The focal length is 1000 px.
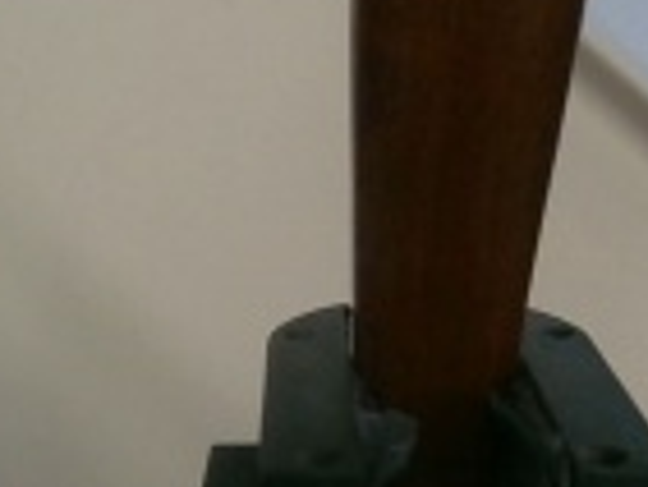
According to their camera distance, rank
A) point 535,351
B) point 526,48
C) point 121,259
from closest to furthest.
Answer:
point 526,48
point 535,351
point 121,259

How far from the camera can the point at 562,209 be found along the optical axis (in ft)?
0.77

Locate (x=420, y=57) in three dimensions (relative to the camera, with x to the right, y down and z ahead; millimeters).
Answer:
(7, -14, 75)

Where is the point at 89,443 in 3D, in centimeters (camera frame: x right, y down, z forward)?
(-5.5, 4.7, 23.3)

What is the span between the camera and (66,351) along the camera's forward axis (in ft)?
0.78

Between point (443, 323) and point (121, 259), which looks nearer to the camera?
point (443, 323)

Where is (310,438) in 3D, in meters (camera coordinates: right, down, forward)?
(-0.001, 0.016, 0.081)

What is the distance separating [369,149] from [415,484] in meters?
0.03

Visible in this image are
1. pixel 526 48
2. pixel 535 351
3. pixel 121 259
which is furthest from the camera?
pixel 121 259

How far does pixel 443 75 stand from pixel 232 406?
0.17 m

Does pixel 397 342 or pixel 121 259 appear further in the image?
pixel 121 259

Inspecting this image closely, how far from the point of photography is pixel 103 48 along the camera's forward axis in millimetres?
253

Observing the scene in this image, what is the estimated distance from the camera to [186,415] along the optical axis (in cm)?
23.2

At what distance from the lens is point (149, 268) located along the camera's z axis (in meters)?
0.24

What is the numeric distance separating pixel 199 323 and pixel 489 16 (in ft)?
0.56

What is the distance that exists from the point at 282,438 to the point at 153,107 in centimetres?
17.8

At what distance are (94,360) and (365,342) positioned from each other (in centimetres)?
15.8

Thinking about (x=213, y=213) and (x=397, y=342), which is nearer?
(x=397, y=342)

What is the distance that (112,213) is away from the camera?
0.24 m

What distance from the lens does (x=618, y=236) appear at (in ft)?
0.76

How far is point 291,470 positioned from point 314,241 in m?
0.16

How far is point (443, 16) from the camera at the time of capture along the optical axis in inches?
2.91

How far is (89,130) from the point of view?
24.9cm
